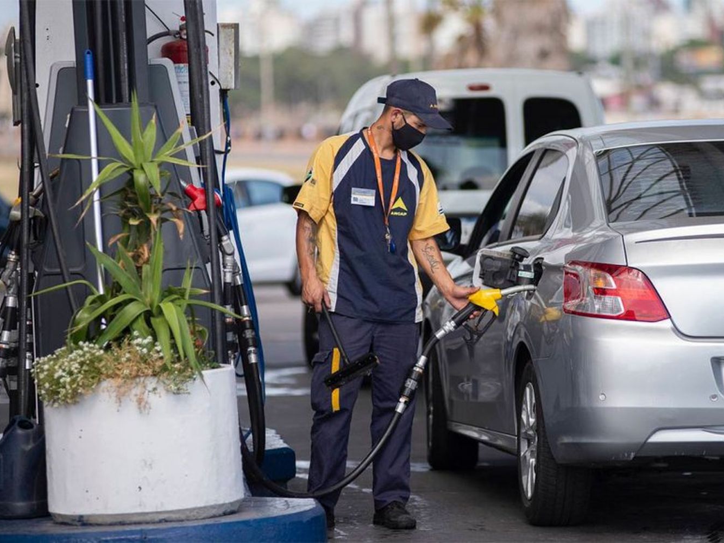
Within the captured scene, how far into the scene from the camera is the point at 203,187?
9252 millimetres

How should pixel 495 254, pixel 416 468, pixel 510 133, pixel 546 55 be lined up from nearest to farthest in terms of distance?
pixel 495 254
pixel 416 468
pixel 510 133
pixel 546 55

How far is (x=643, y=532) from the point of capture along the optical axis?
9.61 metres

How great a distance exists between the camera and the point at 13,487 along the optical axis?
8.07 metres

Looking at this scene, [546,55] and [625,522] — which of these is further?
[546,55]

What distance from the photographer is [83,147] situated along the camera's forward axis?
8.59 m

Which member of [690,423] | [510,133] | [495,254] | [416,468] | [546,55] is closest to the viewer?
[690,423]

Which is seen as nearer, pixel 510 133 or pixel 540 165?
pixel 540 165

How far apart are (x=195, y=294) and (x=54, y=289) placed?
0.50 metres

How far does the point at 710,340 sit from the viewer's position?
866 cm

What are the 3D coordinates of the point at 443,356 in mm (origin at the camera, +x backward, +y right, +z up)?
(-11671, 407, -425)

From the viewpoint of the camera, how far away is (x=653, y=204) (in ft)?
30.8

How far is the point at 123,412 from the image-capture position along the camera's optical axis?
7.47 metres

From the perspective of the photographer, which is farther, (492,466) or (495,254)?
(492,466)

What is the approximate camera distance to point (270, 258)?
32135 mm

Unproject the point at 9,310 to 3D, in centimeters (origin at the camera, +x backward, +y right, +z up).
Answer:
(-951, -143, -16)

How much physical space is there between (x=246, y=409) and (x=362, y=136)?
659cm

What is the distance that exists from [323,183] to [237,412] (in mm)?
1800

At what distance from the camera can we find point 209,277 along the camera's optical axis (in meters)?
8.96

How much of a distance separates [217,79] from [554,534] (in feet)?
9.29

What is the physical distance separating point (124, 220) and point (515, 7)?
28242 mm

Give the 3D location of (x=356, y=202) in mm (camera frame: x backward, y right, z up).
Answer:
(-9525, -24, 282)

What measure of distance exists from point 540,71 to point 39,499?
10795 mm
